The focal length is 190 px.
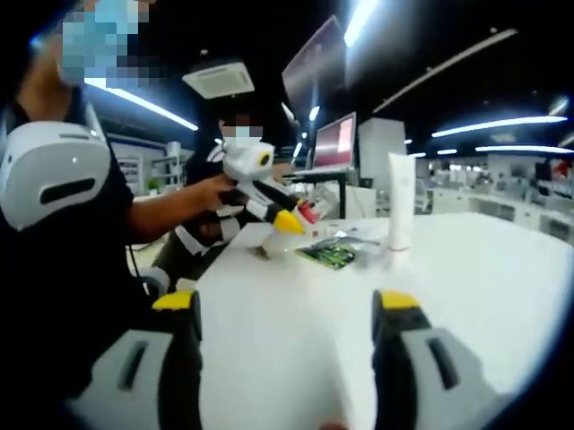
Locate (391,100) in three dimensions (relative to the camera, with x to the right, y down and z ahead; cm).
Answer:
(231.9, -246.9, 314.2)

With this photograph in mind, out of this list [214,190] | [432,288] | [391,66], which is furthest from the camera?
[391,66]

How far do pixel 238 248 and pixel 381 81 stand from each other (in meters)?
3.807

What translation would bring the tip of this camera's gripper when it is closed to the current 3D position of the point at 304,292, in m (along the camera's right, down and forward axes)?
(0.013, 0.053, 0.110)

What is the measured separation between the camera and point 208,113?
3824 mm

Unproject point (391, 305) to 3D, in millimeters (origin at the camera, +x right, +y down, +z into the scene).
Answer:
(61, 54, 87)

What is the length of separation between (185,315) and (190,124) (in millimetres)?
5409

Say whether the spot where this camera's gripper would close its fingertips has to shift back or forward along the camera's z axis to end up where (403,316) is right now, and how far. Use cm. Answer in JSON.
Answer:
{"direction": "back", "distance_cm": 5.4}

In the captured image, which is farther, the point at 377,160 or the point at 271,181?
the point at 377,160

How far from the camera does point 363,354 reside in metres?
0.122

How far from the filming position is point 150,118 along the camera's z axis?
129.77 inches

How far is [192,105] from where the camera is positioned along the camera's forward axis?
126.27 inches

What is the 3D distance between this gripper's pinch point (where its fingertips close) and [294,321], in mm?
83

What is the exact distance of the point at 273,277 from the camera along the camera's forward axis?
284 mm

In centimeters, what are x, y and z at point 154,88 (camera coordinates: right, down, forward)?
(-227.5, -214.8, 210.4)

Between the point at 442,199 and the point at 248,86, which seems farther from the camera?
the point at 248,86

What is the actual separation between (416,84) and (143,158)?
702.1 cm

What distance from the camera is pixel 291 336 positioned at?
0.158 meters

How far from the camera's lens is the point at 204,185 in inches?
12.62

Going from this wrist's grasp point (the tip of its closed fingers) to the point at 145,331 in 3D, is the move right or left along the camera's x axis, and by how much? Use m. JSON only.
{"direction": "left", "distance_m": 0.077}

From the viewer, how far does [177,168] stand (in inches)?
200.08

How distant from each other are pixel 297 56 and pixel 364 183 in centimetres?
431.1

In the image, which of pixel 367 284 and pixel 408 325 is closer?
pixel 408 325

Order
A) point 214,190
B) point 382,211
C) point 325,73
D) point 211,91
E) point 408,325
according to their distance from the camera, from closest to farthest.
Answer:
point 408,325, point 214,190, point 325,73, point 211,91, point 382,211

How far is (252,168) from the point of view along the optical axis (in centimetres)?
30.5

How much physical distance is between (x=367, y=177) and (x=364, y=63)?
9.859 ft

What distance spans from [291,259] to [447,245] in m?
0.377
